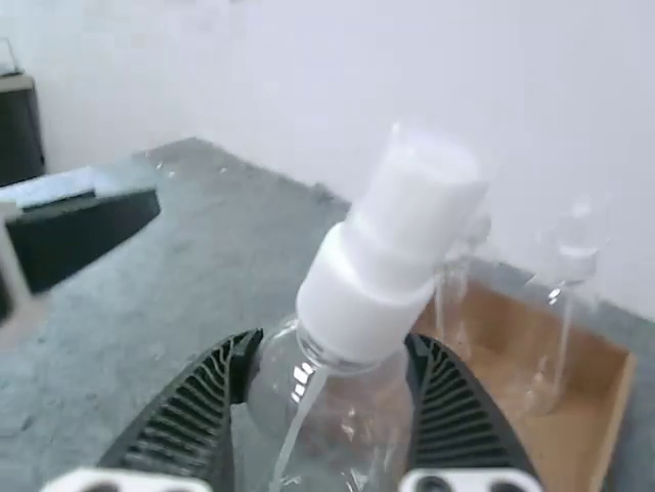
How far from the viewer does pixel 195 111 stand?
2.601 ft

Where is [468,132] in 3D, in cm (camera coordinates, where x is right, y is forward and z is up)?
(15.0, 52.7, 13.0)

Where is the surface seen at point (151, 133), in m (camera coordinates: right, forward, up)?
(-0.361, 0.906, 0.221)

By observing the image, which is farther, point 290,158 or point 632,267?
point 290,158

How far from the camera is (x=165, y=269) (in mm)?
476

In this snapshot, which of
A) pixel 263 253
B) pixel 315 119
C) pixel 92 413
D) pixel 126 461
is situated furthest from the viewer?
pixel 315 119

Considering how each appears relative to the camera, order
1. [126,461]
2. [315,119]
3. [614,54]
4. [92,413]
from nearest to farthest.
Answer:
[126,461]
[92,413]
[614,54]
[315,119]

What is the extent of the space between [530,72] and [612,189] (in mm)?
142

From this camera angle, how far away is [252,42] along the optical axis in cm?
64.9

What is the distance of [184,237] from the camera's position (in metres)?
0.531

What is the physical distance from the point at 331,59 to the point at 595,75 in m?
0.303

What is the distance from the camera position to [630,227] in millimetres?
467

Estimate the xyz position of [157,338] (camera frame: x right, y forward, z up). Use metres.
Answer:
(-0.150, 0.386, -0.077)

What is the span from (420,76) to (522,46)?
115mm

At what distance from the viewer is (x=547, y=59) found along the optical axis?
17.53 inches

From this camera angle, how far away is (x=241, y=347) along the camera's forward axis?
0.114m

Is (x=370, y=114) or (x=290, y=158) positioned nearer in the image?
(x=370, y=114)

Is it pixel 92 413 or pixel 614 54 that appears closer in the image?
pixel 92 413

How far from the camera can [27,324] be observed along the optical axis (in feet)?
0.486

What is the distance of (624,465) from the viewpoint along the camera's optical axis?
1.087ft

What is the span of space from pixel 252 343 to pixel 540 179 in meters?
0.464

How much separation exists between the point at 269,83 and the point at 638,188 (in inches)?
18.88

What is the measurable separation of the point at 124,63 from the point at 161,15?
16.8 centimetres
